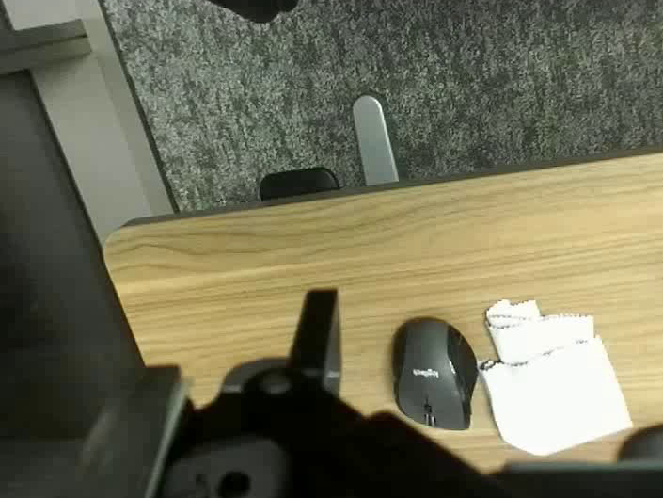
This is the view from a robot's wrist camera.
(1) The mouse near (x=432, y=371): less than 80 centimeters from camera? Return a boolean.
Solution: true
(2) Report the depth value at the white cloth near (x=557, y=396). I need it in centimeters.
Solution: Depth: 55 centimeters.
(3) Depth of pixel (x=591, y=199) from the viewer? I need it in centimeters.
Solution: It's about 49 centimeters away.
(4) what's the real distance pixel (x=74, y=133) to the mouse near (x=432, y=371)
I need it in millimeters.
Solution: I get 1228 millimeters.
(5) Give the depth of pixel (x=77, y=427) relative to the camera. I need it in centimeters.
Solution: 171 centimeters from the camera.
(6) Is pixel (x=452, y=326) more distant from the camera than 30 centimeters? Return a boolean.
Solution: true
